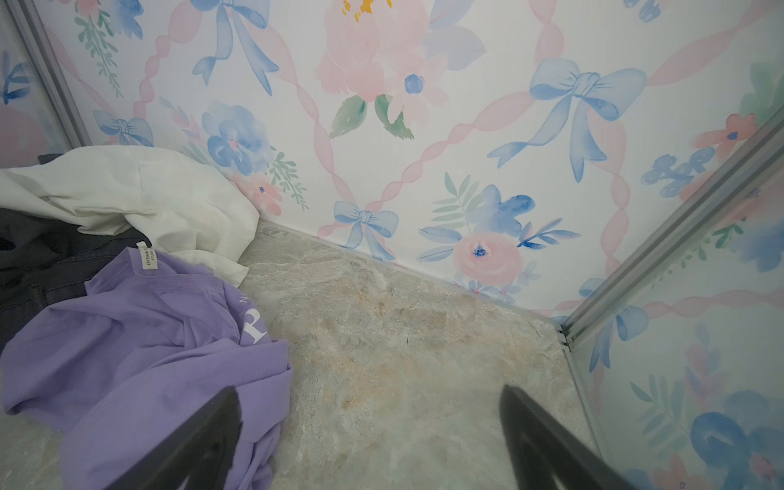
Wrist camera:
Do we move right or left to line up with the cloth near column 118, row 361?
left
What's the approach-axis offset to the cloth near column 118, row 361 from the fingertips? Roughly is fine.
about 193 mm
